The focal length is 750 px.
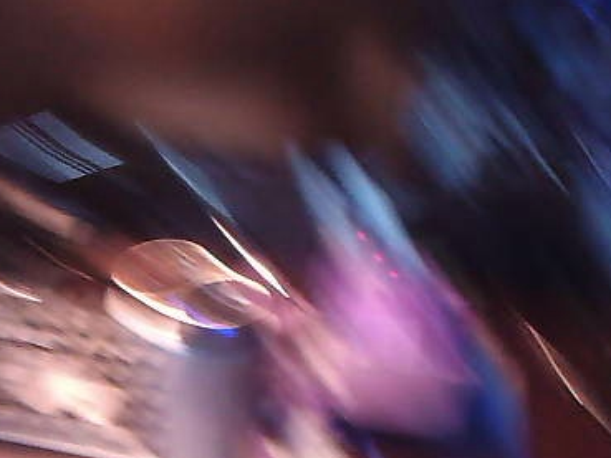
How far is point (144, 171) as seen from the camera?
91.0 centimetres

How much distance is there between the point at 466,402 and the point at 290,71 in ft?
1.41

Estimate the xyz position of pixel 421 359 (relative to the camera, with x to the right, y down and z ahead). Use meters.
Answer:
(0.088, 0.100, 0.569)

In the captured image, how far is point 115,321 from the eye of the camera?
70.2 cm

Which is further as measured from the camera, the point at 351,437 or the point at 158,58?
the point at 158,58

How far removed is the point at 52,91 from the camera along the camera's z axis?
0.86 meters

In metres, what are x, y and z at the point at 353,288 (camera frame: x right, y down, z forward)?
(0.048, 0.060, 0.754)

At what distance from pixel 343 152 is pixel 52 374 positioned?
1.337 ft

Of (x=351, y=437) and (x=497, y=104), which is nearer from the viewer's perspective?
(x=351, y=437)

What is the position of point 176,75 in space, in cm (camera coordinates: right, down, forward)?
(-14.4, -17.3, 86.1)

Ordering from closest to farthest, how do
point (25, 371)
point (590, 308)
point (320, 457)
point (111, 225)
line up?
point (320, 457)
point (25, 371)
point (590, 308)
point (111, 225)

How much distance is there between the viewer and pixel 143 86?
87.0cm

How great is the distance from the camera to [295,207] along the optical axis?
86.5 centimetres

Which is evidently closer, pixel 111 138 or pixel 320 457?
pixel 320 457

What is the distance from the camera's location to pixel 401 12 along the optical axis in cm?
84.2

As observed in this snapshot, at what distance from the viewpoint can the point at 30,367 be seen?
2.150 feet

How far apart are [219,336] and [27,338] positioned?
1.032ft

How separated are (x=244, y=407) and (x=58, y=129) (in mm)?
519

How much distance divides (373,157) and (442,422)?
37.3cm

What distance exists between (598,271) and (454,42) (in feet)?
1.01

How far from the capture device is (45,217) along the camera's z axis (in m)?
0.83

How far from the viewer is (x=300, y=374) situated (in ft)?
2.16

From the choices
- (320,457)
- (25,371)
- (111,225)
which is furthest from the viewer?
(111,225)
